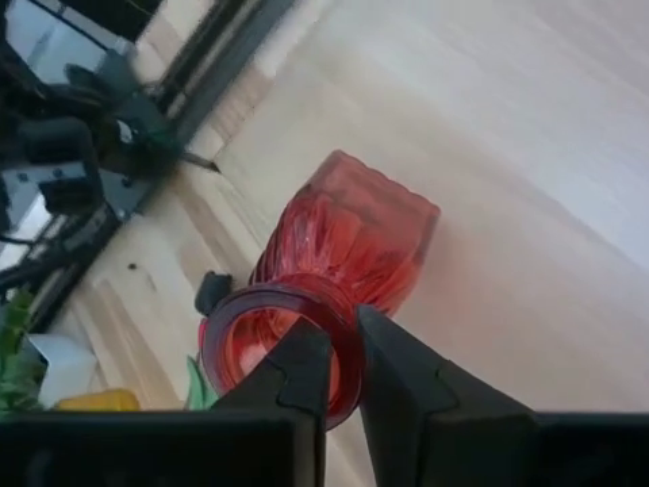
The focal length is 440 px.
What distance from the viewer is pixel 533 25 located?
7.66 inches

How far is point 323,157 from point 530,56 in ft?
0.344

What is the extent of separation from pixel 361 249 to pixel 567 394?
0.103m

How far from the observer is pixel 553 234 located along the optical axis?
181 millimetres

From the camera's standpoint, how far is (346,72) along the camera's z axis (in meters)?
0.237

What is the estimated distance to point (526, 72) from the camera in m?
0.194

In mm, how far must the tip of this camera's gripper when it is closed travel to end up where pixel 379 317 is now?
14

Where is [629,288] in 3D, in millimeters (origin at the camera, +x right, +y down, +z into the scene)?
(112, 17, 167)

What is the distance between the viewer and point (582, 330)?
0.565 ft

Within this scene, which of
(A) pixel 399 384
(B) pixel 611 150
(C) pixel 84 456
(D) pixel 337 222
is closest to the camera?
(C) pixel 84 456

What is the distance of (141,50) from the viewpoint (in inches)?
21.98

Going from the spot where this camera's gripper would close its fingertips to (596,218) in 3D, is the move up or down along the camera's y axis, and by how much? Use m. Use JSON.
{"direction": "up", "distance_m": 0.029}

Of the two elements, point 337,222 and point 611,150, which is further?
point 611,150

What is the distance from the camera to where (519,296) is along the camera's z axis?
18.4 centimetres

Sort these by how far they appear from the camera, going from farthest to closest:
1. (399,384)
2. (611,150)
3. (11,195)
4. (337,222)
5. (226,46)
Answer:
(226,46), (11,195), (611,150), (337,222), (399,384)

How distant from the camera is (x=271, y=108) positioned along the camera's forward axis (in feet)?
0.847

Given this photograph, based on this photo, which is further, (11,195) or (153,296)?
(153,296)

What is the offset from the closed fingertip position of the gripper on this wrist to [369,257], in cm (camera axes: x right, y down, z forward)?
(1.0, -1.5, 3.1)

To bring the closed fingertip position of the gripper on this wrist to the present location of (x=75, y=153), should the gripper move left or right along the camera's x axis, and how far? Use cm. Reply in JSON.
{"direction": "left", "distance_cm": 16.4}

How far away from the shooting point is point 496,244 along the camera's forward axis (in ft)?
0.625

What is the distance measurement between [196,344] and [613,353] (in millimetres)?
384

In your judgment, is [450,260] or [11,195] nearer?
[450,260]

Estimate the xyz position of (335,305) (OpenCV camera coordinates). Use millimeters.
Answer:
(2, 14, 103)

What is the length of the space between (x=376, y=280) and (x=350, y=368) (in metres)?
0.048

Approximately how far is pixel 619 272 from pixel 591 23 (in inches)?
3.99

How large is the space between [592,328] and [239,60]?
16.86 inches

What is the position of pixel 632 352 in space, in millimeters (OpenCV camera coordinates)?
(111, 39, 164)
